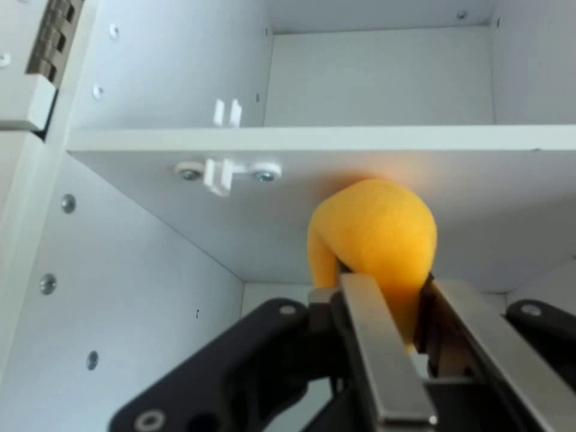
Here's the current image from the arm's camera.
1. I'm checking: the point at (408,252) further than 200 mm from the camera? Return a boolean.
False
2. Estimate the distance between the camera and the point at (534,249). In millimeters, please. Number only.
247
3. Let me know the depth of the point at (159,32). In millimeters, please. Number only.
244
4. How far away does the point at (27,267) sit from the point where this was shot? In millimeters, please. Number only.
158
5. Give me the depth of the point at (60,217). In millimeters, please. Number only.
172
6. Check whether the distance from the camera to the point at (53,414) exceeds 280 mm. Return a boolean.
False
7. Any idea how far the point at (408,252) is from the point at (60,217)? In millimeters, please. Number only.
131
